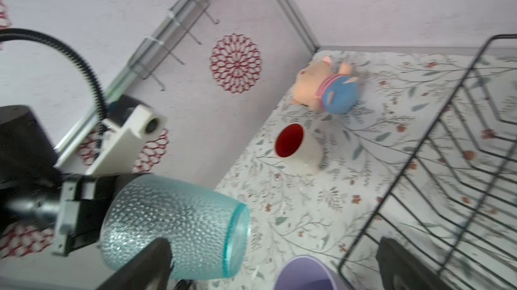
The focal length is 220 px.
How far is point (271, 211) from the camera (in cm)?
49.4
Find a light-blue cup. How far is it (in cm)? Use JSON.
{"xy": [160, 207], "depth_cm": 16.5}
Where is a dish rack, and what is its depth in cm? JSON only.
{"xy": [482, 204], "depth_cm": 28.0}
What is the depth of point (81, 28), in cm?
48.5
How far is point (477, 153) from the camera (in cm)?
31.3
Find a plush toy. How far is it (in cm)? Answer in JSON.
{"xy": [326, 90], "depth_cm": 48.4}
